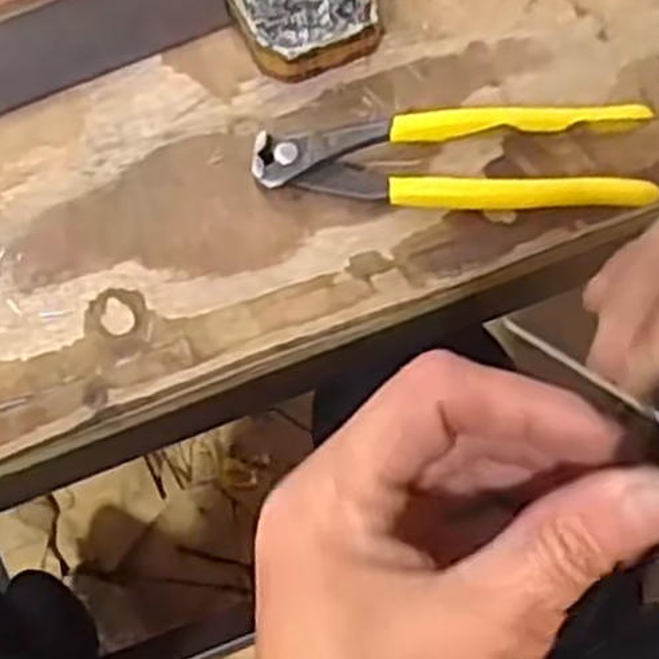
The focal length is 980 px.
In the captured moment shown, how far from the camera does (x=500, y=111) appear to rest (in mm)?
422

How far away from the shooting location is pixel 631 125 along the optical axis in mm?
417

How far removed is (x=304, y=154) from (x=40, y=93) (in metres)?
0.134

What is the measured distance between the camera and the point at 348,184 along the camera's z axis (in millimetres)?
428

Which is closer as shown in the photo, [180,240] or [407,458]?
[407,458]

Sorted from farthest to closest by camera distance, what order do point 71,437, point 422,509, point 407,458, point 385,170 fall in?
point 385,170 > point 71,437 > point 422,509 > point 407,458

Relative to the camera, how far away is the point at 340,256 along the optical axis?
41.1 centimetres

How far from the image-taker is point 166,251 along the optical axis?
1.378 feet

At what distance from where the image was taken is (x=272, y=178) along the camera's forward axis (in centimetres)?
42.0

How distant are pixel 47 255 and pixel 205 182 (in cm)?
7.5

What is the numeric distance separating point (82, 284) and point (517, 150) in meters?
0.196

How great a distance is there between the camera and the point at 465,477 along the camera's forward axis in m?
0.252

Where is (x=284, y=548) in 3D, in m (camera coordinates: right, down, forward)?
(-0.010, 0.049, 0.217)

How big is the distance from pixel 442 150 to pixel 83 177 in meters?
0.160

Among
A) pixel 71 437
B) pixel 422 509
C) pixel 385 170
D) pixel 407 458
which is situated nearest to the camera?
pixel 407 458

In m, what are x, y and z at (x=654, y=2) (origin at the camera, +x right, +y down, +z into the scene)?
(0.148, -0.149, 0.453)

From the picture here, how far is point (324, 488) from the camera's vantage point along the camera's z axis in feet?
0.708

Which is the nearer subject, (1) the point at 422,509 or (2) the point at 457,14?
(1) the point at 422,509

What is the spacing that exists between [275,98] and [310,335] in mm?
120

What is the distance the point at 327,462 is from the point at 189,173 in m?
0.249

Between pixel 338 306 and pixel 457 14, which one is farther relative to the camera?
pixel 457 14

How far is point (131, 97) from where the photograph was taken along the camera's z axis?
0.455m

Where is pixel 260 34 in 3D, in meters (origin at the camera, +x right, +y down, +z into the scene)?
(-0.031, -0.131, 0.439)
